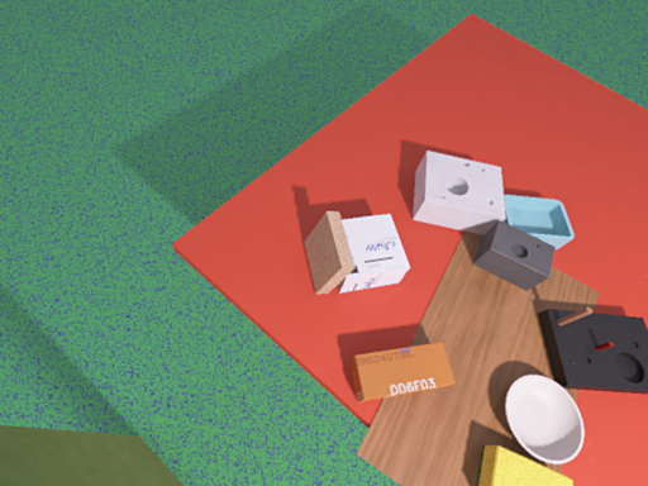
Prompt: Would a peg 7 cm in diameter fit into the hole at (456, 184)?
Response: no

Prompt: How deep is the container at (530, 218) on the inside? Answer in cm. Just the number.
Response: 3

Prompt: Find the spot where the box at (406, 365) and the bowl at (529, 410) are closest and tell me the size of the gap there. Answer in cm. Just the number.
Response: 8

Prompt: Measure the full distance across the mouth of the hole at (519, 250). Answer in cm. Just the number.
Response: 3

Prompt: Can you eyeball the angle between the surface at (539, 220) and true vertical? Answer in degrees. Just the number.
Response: 90

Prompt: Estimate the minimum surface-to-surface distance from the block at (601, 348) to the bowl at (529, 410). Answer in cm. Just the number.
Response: 1

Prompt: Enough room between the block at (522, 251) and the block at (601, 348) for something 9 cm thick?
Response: no

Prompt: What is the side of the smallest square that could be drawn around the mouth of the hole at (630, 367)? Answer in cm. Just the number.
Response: 5

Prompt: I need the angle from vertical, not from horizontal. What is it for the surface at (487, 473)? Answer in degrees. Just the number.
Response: 1

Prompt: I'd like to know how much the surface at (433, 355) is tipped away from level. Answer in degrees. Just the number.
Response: 0

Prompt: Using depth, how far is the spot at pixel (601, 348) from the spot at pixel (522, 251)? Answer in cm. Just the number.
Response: 18

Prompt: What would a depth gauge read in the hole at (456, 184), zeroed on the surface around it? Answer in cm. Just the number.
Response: 3

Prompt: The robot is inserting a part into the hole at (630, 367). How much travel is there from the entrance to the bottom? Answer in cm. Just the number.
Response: 1

